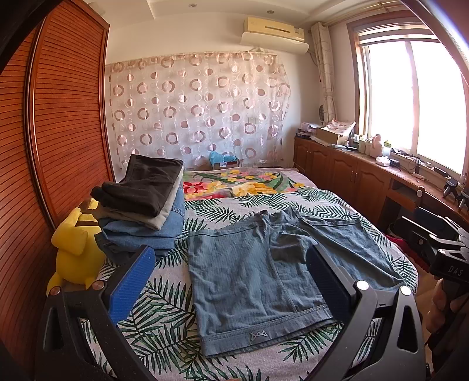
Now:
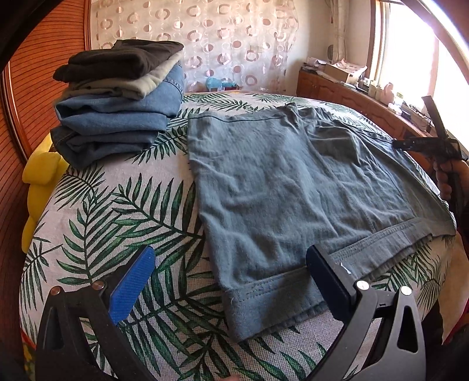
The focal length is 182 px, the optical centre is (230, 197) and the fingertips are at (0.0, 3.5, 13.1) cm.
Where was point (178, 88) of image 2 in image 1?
[180, 213]
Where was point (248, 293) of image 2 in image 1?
[209, 338]
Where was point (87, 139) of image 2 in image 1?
[123, 250]
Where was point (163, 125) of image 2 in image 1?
[172, 244]
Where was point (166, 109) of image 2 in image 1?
[173, 233]
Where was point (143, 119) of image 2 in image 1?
[159, 242]
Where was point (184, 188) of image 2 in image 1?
[186, 288]
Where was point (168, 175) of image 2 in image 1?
[177, 279]
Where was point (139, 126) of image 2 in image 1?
[157, 247]
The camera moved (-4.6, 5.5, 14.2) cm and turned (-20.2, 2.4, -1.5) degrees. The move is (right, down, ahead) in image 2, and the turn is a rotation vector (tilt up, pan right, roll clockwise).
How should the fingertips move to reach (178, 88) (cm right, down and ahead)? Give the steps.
Same point in image 1: (180, 213)
Lens distortion: too large to triangulate
Estimated depth ≈ 21.6 cm
Right of the camera ≈ -7.3 cm
Down from the camera ≈ -15.5 cm
From the fingertips = (right, down, depth) - fingertips = (-7.3, -15.5, 21.6) - (0.0, 3.5, 13.1) = (-7.3, -19.0, 8.5) cm
If I closed now, would that point be between the fingertips? no
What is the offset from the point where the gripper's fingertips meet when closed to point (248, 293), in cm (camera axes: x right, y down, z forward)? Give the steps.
Same point in image 1: (209, 338)
Lens distortion: too large to triangulate
Estimated depth ≈ 9.0 cm
Right of the camera ≈ 1.0 cm
Down from the camera ≈ 5.3 cm
From the fingertips = (right, down, depth) - fingertips = (1.0, 5.3, 9.0) - (0.0, 3.5, 13.1) = (1.0, 1.8, -4.1) cm
If I closed now, would that point be between the fingertips? maybe
